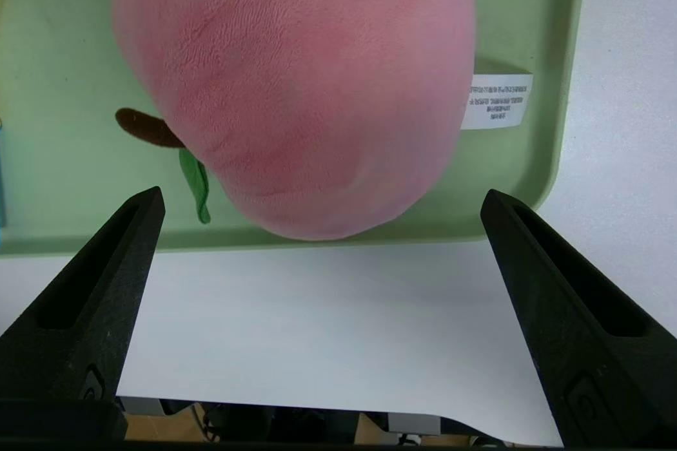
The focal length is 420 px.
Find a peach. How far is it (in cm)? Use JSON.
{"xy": [294, 103], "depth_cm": 11.4}
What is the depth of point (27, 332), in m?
0.072
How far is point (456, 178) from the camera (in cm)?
19.4
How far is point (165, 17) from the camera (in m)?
0.109
